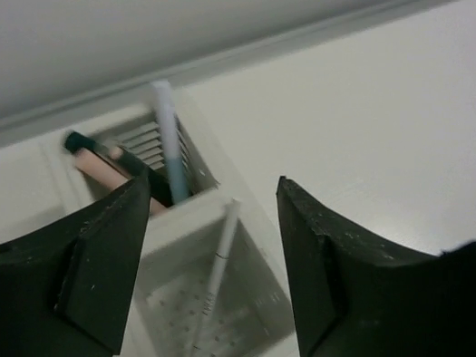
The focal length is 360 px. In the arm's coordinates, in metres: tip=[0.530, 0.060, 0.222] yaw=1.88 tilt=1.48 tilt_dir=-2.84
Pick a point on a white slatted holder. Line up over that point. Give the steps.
White slatted holder: pixel (255, 221)
Going straight down, the gripper lands at: (218, 247)
Offset right in the picture ≈ 0.023 m
Offset up in the picture ≈ 0.013 m
Picture right, in the arm's axes = (cos(yaw), sin(yaw)) = (cos(1.88), sin(1.88)) = (-0.304, 0.953)
Picture up, in the arm's axes = (-sin(yaw), cos(yaw)) = (-0.953, -0.304)
Move = offset right × picture right + offset up × picture up = 0.023 × (-0.304, 0.953) + 0.013 × (-0.953, -0.304) = (-0.019, 0.018) m
Goal = tip + move = (0.530, 0.060) + (-0.019, 0.018) = (0.511, 0.078) m
Length of the move = √((-0.019)² + 0.018²) = 0.026 m
Lined up already (within 0.02 m)? 0.026 ≥ 0.02, so no
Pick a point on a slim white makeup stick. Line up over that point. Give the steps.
Slim white makeup stick: pixel (217, 271)
Going straight down, the gripper lands at: (218, 247)
Offset right in the picture ≈ -0.001 m
Offset up in the picture ≈ -0.010 m
Picture right, in the arm's axes = (cos(yaw), sin(yaw)) = (cos(1.88), sin(1.88)) = (-0.304, 0.953)
Picture up, in the arm's axes = (-sin(yaw), cos(yaw)) = (-0.953, -0.304)
Move = offset right × picture right + offset up × picture up = -0.001 × (-0.304, 0.953) + (-0.010) × (-0.953, -0.304) = (0.010, 0.002) m
Goal = tip + move = (0.530, 0.060) + (0.010, 0.002) = (0.540, 0.062) m
Length of the move = √(0.010² + 0.002²) = 0.010 m
Lined up already (within 0.02 m)? 0.010 < 0.02, so yes
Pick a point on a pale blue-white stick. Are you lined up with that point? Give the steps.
Pale blue-white stick: pixel (170, 139)
Going straight down, the gripper lands at: (218, 247)
Offset right in the picture ≈ -0.034 m
Offset up in the picture ≈ 0.074 m
Picture right, in the arm's axes = (cos(yaw), sin(yaw)) = (cos(1.88), sin(1.88)) = (-0.304, 0.953)
Picture up, in the arm's axes = (-sin(yaw), cos(yaw)) = (-0.953, -0.304)
Move = offset right × picture right + offset up × picture up = -0.034 × (-0.304, 0.953) + 0.074 × (-0.953, -0.304) = (-0.060, -0.055) m
Goal = tip + move = (0.530, 0.060) + (-0.060, -0.055) = (0.470, 0.005) m
Length of the move = √((-0.060)² + (-0.055)²) = 0.081 m
Lined up (within 0.02 m)? 0.081 ≥ 0.02, so no
